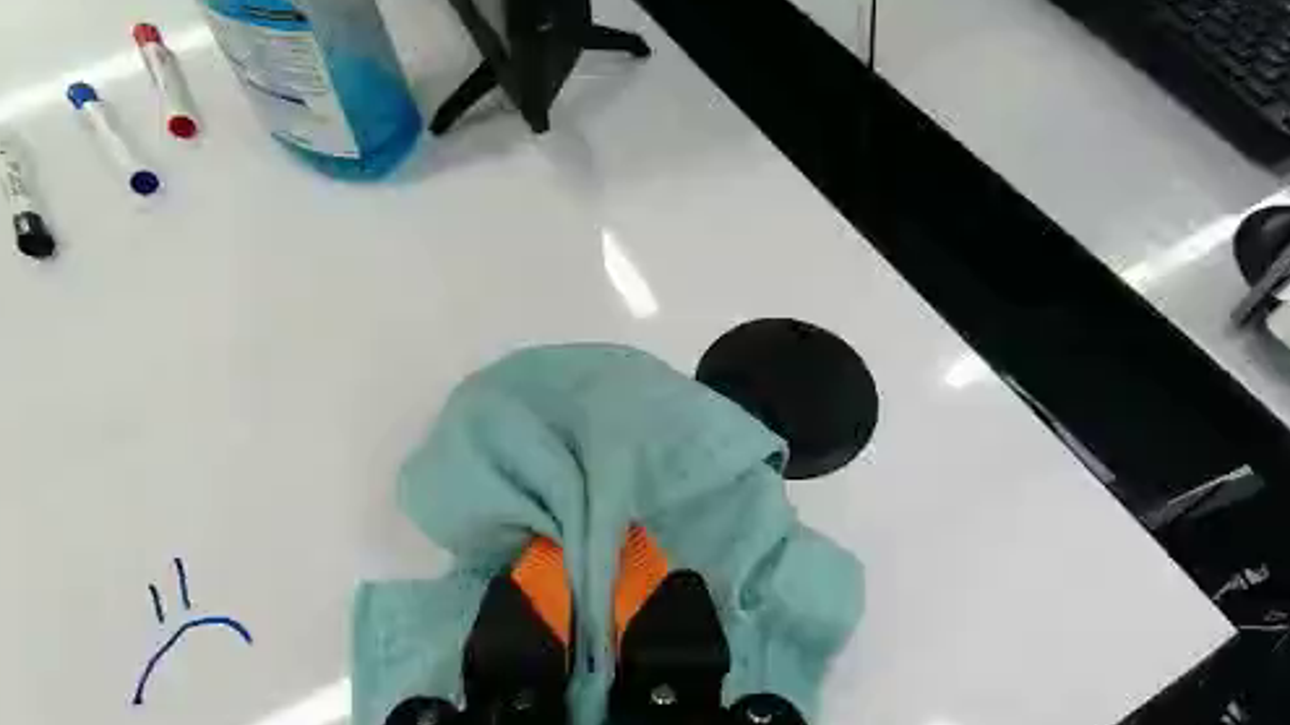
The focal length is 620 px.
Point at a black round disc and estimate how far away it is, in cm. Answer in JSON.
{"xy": [798, 376], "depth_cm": 31.3}
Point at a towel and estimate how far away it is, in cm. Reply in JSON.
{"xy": [572, 442], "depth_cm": 19.4}
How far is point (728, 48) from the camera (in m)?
0.48
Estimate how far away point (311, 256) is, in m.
0.36
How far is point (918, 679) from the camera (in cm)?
25.6
